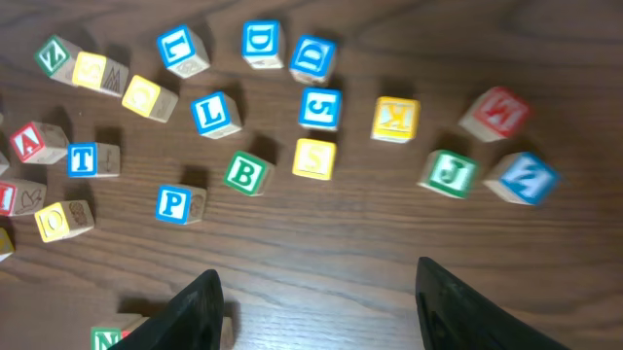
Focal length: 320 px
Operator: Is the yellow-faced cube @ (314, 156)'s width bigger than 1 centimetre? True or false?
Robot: true
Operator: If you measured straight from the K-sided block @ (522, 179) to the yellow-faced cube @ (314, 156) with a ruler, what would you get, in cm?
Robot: That's roughly 15.6 centimetres.
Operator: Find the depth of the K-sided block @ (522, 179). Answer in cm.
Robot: Approximately 23.2 centimetres.
